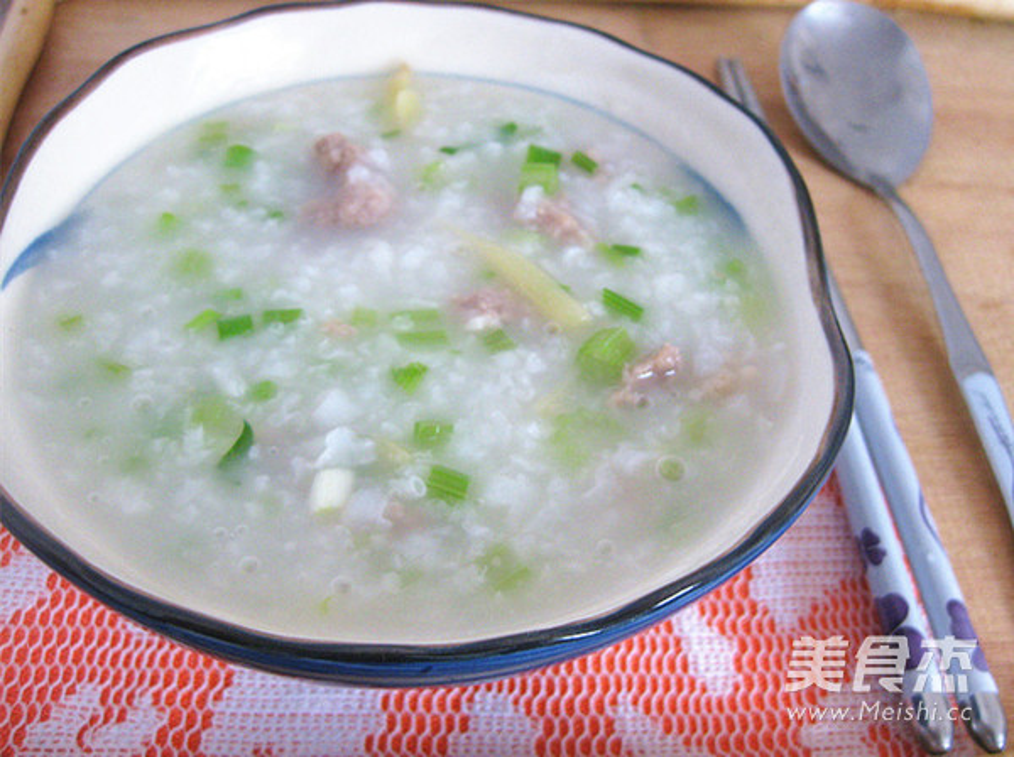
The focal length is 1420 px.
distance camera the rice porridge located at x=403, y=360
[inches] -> 10.3 inches
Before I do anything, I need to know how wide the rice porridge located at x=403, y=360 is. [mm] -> 143 millimeters
